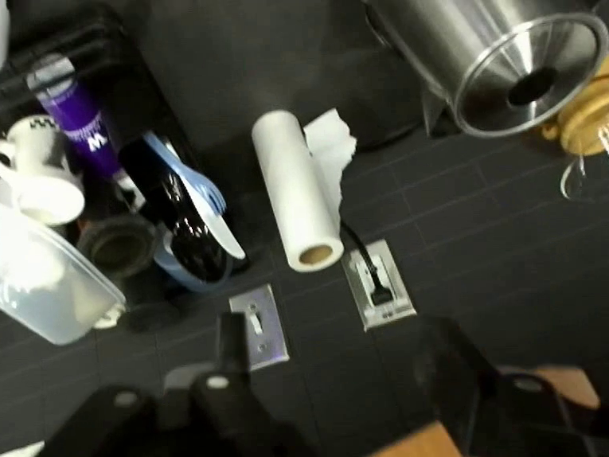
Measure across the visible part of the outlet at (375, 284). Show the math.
Actual size ≈ 6.4 cm
Edges: (353, 293), (401, 276)
Size in the image = sqrt((401 - 353)^2 + (293 - 276)^2) = 51 px
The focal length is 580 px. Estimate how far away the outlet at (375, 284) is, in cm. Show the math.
Depth = focal length * actual size / size in the image = 580 * 6.4 / 51 = 72.8 cm
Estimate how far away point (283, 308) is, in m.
0.796
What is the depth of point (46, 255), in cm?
64.3
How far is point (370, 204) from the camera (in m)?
0.815
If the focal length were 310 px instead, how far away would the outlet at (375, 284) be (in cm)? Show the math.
Depth = focal length * actual size / size in the image = 310 * 6.4 / 51 = 38.9 cm
